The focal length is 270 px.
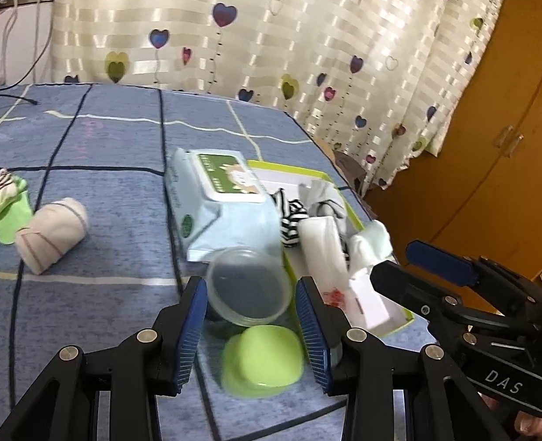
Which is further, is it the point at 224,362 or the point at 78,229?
the point at 78,229

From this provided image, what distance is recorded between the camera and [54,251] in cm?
17.7

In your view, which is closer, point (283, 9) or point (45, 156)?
point (45, 156)

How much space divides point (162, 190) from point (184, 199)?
0.202 ft

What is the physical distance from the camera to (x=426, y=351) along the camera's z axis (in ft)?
0.223

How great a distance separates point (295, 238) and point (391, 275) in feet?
0.648

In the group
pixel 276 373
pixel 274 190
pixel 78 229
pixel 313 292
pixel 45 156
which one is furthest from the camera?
pixel 274 190

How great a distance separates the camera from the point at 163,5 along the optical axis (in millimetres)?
402

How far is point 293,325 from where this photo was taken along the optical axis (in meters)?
0.261

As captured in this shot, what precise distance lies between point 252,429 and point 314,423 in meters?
0.059

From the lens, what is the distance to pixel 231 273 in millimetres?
210

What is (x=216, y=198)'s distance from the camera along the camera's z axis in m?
0.241

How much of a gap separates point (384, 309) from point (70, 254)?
376 mm

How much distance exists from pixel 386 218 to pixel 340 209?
2.852ft

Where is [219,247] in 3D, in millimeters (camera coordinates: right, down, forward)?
(-47, 25, 243)

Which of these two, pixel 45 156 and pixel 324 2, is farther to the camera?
pixel 324 2

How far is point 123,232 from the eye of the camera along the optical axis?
25.1 cm

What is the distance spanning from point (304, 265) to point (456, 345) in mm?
241

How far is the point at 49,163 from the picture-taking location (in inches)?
10.14

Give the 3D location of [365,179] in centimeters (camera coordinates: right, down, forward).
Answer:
(40.1, -17.1, 108.8)

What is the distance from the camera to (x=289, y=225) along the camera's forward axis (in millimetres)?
330

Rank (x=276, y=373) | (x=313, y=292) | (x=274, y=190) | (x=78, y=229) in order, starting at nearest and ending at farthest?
(x=313, y=292) → (x=276, y=373) → (x=78, y=229) → (x=274, y=190)

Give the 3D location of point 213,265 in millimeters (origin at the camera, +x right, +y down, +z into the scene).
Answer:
(-45, 36, 207)
